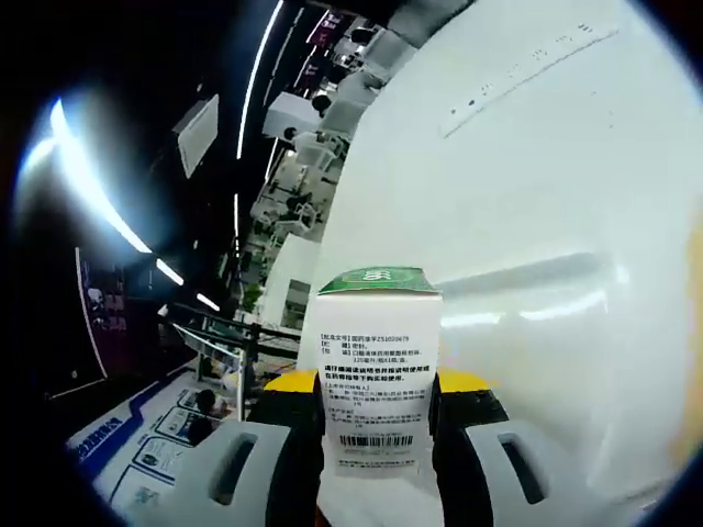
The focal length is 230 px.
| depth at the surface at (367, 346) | 8.6 cm |
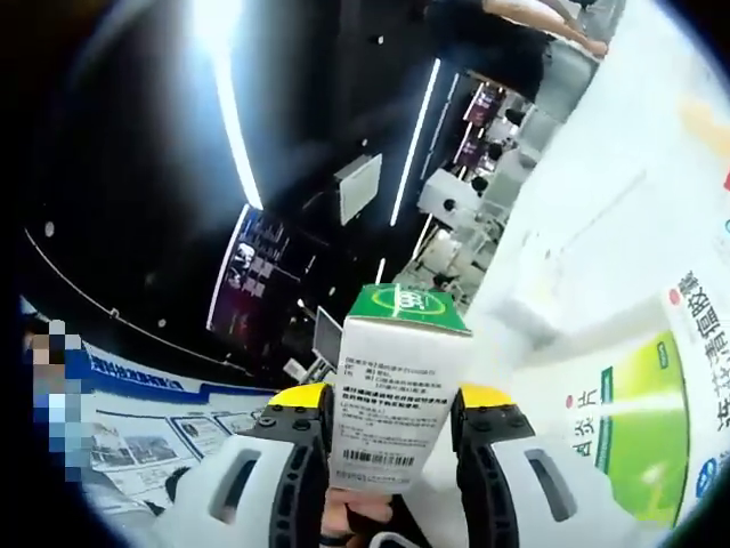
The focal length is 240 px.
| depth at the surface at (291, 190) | 261.6 cm |
